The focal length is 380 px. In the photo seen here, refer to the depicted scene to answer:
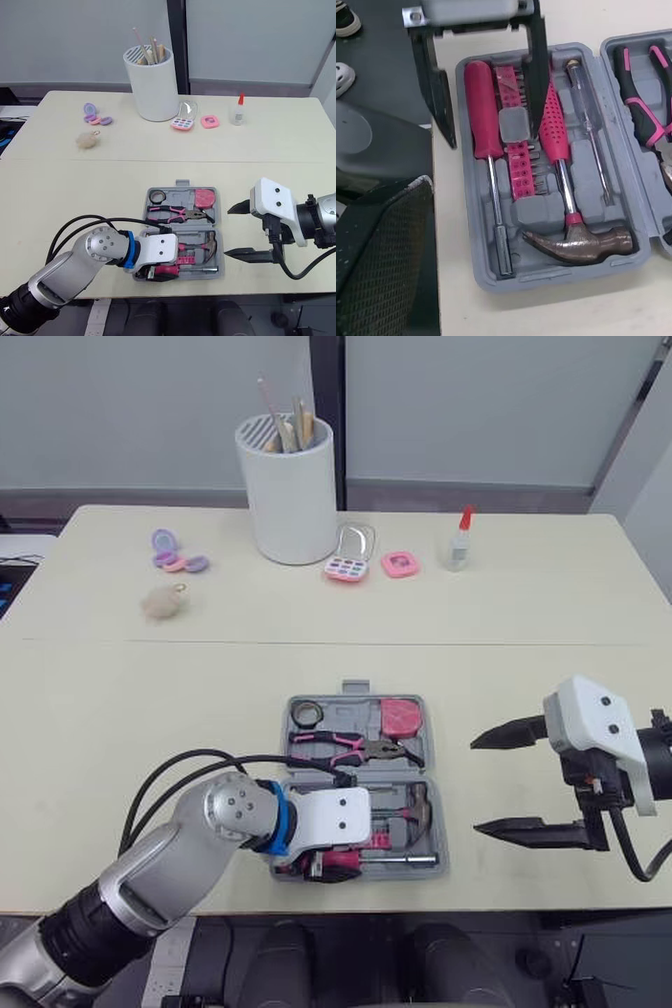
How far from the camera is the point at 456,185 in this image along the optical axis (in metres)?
0.31

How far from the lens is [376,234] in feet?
0.23

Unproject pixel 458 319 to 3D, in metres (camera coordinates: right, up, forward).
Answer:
(-0.032, -0.105, 0.264)

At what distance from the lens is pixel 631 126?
0.960 ft

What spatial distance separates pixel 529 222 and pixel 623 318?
0.09m

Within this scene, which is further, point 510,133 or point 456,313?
point 510,133

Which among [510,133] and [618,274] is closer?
[618,274]

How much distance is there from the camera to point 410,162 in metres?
0.47

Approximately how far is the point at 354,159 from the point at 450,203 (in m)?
0.17

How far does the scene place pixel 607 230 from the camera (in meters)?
0.27

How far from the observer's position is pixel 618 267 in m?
0.25

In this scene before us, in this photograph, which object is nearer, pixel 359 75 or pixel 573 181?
pixel 573 181

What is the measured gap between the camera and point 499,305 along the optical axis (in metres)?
0.26

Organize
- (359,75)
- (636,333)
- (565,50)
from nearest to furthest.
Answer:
(636,333) < (565,50) < (359,75)

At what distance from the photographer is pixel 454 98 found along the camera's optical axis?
1.141ft

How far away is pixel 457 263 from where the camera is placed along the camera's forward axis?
280 millimetres

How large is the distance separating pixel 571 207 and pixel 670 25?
8.68 inches

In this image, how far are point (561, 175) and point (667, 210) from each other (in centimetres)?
8.1

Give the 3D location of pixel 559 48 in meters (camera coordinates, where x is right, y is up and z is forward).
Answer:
(0.049, 0.106, 0.329)

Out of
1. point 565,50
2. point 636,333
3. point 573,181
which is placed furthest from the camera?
point 565,50

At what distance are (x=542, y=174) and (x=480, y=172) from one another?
0.159 feet

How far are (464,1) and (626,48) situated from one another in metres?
0.20

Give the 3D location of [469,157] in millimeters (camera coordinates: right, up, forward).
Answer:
(-27, 8, 298)
